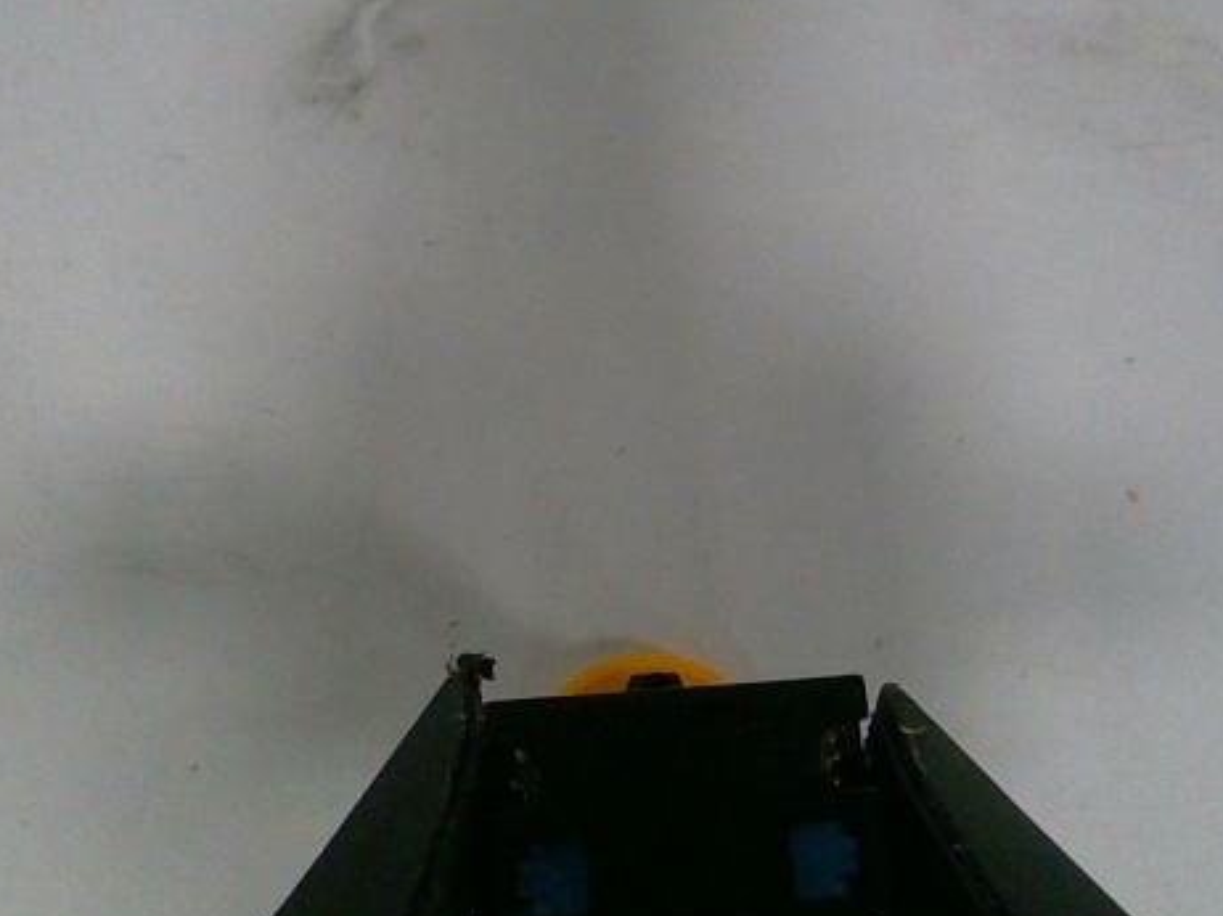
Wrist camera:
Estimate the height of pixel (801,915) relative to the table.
Approx. 7.7 centimetres.

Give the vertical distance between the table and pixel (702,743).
Approx. 7.6 centimetres.

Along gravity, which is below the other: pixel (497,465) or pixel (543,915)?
Pixel (497,465).

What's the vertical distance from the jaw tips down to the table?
Approx. 6.2 centimetres.

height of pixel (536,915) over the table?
Approx. 7.6 centimetres.

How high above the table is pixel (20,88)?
Approx. 0.0 centimetres.

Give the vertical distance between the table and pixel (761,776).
Approx. 7.6 centimetres.

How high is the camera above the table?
Approx. 16.6 centimetres.

